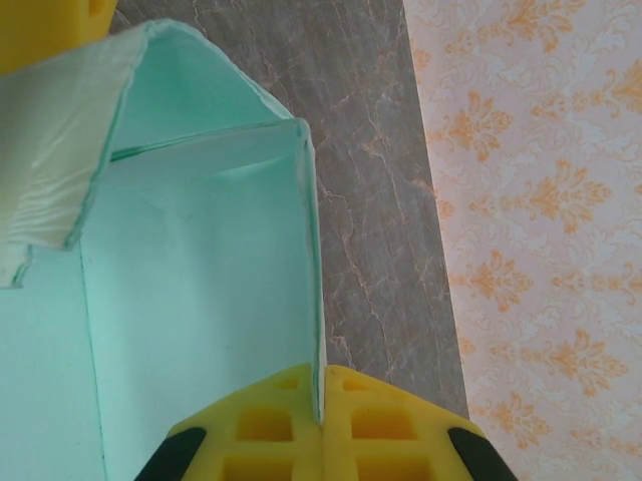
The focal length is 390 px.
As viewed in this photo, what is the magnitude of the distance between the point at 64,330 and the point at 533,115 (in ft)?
1.105

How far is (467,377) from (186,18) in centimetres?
39.6

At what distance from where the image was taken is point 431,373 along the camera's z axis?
13.34 inches

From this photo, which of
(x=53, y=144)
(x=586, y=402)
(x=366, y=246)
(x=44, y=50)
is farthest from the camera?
(x=586, y=402)

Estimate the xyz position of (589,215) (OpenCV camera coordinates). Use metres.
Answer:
(0.206, -0.017, 0.302)

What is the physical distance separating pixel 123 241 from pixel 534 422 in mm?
399

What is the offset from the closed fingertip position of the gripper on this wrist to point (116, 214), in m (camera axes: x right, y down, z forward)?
(-0.070, -0.043, 0.037)

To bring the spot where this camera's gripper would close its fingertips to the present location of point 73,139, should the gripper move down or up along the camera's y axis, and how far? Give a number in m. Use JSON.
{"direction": "up", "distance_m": 0.050}

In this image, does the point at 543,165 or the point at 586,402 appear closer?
the point at 543,165

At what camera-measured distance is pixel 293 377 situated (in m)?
0.083

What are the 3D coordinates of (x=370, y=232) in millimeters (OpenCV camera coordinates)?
(33, -3, 286)

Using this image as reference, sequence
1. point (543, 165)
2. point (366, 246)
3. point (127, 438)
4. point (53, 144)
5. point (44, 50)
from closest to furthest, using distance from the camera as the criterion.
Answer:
point (53, 144) < point (44, 50) < point (127, 438) < point (366, 246) < point (543, 165)

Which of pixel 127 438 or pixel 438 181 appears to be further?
pixel 438 181

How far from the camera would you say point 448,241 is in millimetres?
378

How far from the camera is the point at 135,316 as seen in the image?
0.137 m

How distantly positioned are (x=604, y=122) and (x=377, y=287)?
204 mm

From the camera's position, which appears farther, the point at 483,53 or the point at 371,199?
the point at 483,53

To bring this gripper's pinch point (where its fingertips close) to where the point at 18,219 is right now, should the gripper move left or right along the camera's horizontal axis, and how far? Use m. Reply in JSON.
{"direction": "left", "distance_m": 0.047}

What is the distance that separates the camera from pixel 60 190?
0.192 ft

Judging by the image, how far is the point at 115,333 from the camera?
0.136m

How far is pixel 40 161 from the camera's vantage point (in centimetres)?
6.1

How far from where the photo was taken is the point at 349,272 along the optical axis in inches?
10.52

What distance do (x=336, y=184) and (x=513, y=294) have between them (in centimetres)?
20.8

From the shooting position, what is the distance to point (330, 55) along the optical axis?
0.865 ft

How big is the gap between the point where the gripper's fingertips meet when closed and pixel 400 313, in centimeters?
22.5

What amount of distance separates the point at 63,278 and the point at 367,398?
109mm

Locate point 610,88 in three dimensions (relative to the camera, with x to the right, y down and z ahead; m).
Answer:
(0.202, -0.105, 0.275)
